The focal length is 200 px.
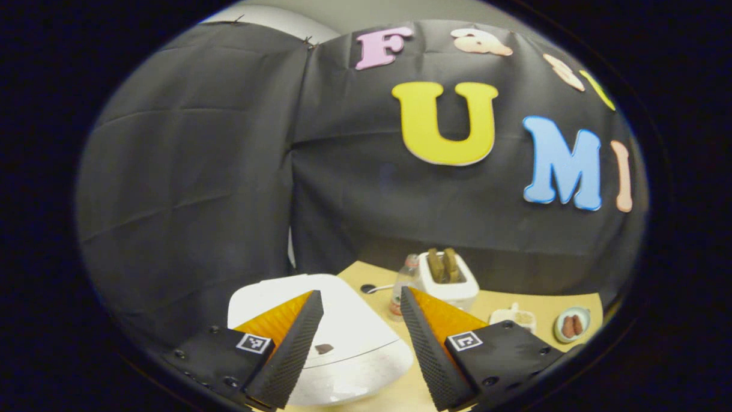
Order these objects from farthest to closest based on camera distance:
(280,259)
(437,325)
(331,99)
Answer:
(280,259) > (331,99) > (437,325)

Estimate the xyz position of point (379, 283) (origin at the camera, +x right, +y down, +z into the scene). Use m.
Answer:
(0.049, 0.302, 0.613)

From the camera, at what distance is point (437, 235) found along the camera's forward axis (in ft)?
1.634

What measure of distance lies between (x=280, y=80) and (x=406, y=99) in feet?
1.652

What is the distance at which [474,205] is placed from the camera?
44.3 centimetres

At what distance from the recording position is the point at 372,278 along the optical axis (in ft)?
2.043

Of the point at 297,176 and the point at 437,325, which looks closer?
the point at 437,325

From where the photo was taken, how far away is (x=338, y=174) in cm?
60.2

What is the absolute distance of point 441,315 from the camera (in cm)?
9.0

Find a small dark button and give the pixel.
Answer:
(324, 348)

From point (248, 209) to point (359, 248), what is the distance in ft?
1.345

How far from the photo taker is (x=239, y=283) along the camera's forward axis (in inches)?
21.06

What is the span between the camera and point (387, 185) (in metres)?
0.537

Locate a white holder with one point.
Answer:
[447,278]

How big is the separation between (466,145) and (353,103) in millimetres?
368

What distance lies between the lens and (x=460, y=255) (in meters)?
0.476

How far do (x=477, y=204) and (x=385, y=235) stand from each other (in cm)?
28.7

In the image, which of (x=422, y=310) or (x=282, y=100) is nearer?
(x=422, y=310)

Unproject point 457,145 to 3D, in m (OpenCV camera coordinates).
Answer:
(0.231, -0.174, 0.424)

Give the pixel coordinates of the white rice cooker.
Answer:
[336,326]
